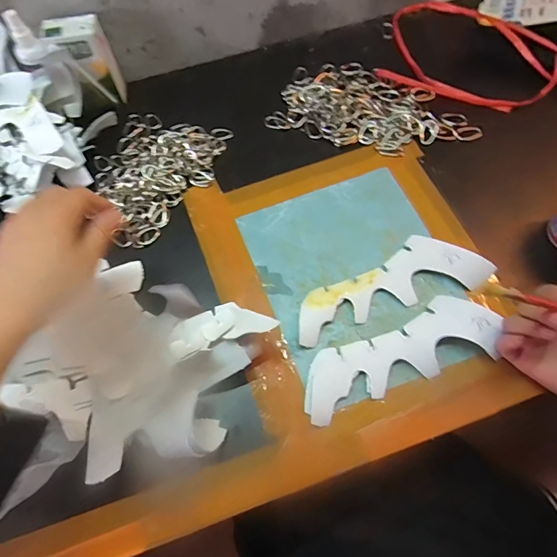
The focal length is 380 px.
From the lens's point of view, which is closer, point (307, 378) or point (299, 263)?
point (307, 378)

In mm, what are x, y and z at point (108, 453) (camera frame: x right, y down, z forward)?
(-159, 164, 358)

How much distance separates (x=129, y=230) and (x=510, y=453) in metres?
0.889

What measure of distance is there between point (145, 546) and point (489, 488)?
1.330 feet

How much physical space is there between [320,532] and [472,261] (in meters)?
0.398

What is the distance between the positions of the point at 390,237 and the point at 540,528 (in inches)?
14.98

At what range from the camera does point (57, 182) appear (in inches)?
19.65

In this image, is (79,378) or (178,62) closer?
(79,378)

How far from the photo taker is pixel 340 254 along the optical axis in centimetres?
45.0

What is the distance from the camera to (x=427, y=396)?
380mm

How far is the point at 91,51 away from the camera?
494 millimetres

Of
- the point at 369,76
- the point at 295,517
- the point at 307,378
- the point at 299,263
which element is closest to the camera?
the point at 307,378

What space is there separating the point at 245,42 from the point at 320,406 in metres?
0.559

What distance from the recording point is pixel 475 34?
2.025ft

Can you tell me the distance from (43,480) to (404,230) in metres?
0.445

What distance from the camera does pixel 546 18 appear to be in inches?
22.96

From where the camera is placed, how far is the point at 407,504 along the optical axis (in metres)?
0.493

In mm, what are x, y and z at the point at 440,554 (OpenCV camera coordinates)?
(197, 335, 467)

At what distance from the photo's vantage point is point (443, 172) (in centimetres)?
50.2

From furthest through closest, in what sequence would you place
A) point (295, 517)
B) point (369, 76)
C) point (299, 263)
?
point (369, 76) > point (295, 517) > point (299, 263)

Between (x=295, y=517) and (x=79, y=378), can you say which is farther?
(x=295, y=517)

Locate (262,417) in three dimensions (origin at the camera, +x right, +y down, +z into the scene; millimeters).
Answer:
(-16, 137, 377)

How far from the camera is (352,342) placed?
40.4 cm
